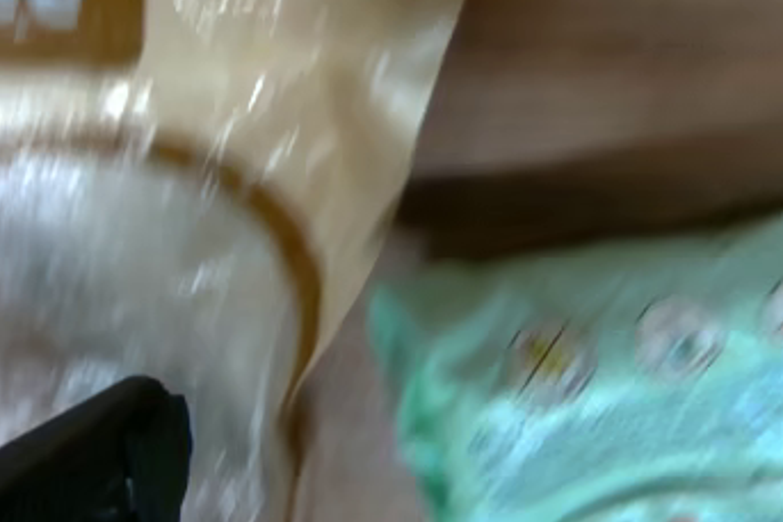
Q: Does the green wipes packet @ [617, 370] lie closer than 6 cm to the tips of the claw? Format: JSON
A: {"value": true}
